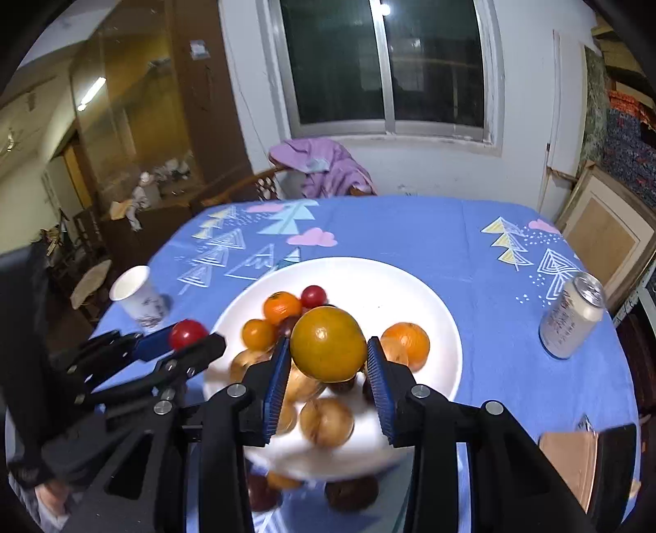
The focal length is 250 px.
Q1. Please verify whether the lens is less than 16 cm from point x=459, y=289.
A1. No

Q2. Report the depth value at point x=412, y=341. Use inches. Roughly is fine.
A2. 8 in

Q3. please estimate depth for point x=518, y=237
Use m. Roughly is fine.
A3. 0.36 m

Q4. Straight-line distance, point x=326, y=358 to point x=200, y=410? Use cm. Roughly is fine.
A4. 6 cm

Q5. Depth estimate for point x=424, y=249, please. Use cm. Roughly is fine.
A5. 37 cm

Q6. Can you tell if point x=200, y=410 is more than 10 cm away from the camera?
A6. No

